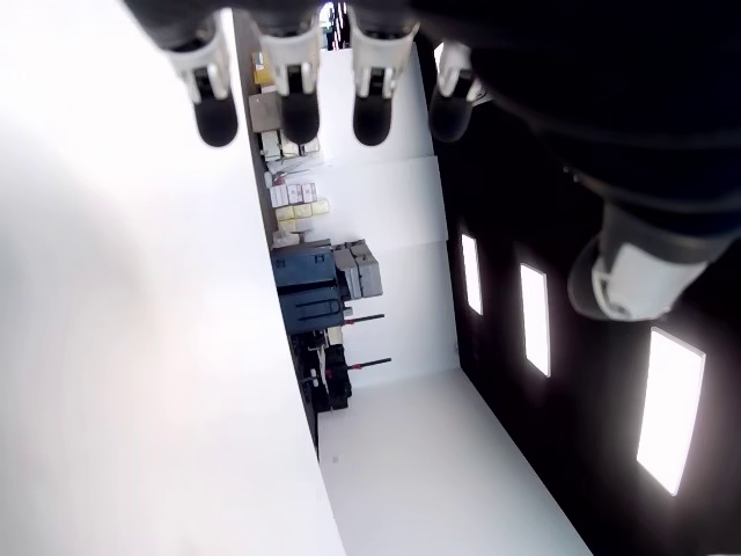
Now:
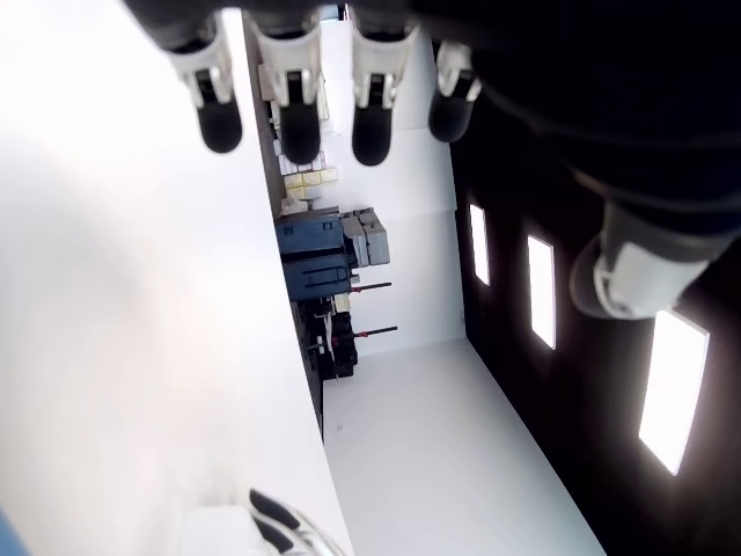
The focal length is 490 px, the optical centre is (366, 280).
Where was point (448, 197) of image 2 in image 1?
[439, 227]
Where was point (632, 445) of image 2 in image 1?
[630, 468]
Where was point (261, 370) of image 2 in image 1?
[262, 417]
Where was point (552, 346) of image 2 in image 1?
[547, 374]
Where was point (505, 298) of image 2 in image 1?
[498, 326]
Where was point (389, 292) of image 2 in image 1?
[382, 324]
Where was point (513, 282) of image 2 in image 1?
[506, 309]
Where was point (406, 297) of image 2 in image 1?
[399, 328]
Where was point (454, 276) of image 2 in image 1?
[446, 306]
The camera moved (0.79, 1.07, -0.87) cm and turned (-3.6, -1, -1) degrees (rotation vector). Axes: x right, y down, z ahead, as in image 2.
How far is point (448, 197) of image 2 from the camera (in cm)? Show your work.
Match in image 1: (439, 227)
Lens distortion: small
Without the rotation = (439, 227) rotated by (3.6, 1, 1) degrees = (450, 197)
Parallax in x = 450 − 448 = 2 px, too small to triangulate
Estimated depth ≈ 476.5 cm
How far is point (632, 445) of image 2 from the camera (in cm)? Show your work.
Match in image 1: (630, 468)
Lens distortion: too large to triangulate
Estimated depth ≈ 273.4 cm
